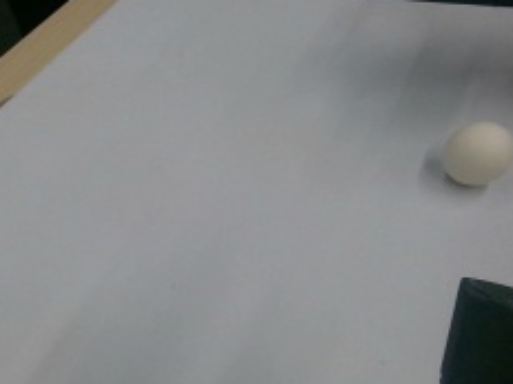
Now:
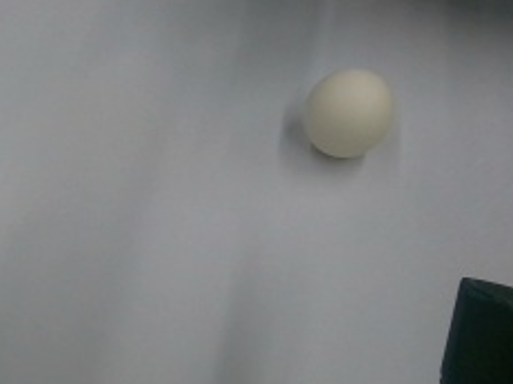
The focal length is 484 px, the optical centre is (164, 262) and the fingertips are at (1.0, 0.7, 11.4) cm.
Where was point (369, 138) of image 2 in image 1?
[493, 171]
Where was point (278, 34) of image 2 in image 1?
[428, 101]
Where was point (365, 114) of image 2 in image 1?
[490, 153]
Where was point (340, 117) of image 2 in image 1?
[470, 154]
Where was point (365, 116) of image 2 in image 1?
[490, 155]
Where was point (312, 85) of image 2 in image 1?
[451, 133]
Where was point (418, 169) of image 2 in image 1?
out of view
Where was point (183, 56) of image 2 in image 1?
[352, 106]
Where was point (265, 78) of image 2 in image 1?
[413, 129]
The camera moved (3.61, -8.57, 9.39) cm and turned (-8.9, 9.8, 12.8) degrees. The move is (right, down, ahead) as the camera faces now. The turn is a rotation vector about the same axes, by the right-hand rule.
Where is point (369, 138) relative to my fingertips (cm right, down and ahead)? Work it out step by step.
Same point in image 1: (493, 171)
Lens distortion: small
Without the rotation = (493, 171) rotated by (8.9, -9.8, -12.8) degrees = (363, 43)
Disparity in y = 43 - 138 = -95 px
Pixels from centre = 43 - 262 = -219 px
Depth = (focal length × move down - pixels from centre × move ahead) / disparity = (484 × (-8.57) - (-219) × 9.39) / (-95) = (-4147.88 - (-2056.41)) / (-95) = -2091.47 / (-95) = 22.0 cm
Right of the camera = (x - centre x) × depth / focal length = (369 - 164) × 22.0 / 484 = 9.3 cm
Down from the camera = (y - centre y) × depth / focal length = (138 - 262) × 22.0 / 484 = -5.6 cm
From the fingertips = (right, down, depth) - fingertips = (9.3, -5.6, 22.0) - (1.0, 0.7, 11.4) = (8.3, -6.3, 10.6) cm
Between the fingers? no
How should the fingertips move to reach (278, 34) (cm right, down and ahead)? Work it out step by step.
Same point in image 1: (428, 101)
Lens distortion: small
Without the rotation = (428, 101) rotated by (8.9, -9.8, -12.8) degrees = (295, -20)
Disparity in y = -20 - 34 = -54 px
Pixels from centre = -20 - 262 = -282 px
Depth = (focal length × move down - pixels from centre × move ahead) / disparity = (484 × (-8.57) - (-282) × 9.39) / (-54) = (-4147.88 - (-2647.98)) / (-54) = -1499.9 / (-54) = 27.8 cm
Right of the camera = (x - centre x) × depth / focal length = (278 - 164) × 27.8 / 484 = 6.5 cm
Down from the camera = (y - centre y) × depth / focal length = (34 - 262) × 27.8 / 484 = -13.1 cm
From the fingertips = (right, down, depth) - fingertips = (6.5, -13.1, 27.8) - (1.0, 0.7, 11.4) = (5.5, -13.8, 16.4) cm
Between the fingers? no
